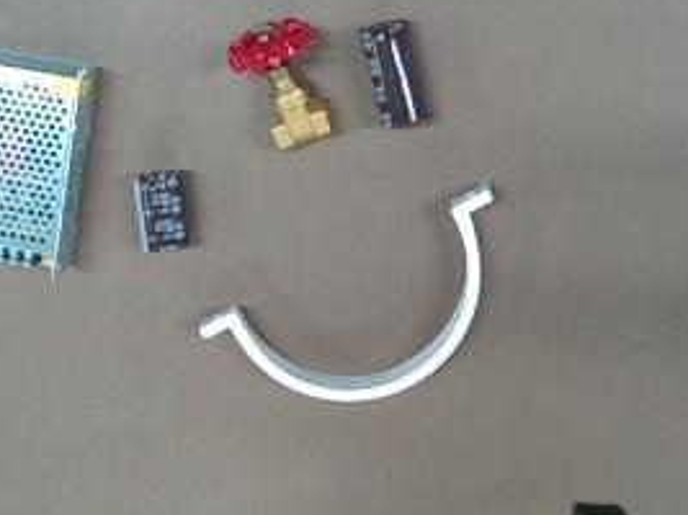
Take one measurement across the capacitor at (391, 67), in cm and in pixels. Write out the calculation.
Actual span: about 6.2 cm
Opposite edges: (383, 24), (403, 128)
Apparent span = sqrt((403 - 383)^2 + (128 - 24)^2) = 106 px
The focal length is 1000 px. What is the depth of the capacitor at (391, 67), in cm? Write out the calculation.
Depth = focal length * actual span / apparent span = 1000 * 6.2 / 106 = 58.5 cm
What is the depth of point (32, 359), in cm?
65.2
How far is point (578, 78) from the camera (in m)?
0.61
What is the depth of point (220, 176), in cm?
62.7
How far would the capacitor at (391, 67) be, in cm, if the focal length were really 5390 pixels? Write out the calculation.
Depth = focal length * actual span / apparent span = 5390 * 6.2 / 106 = 315.3 cm
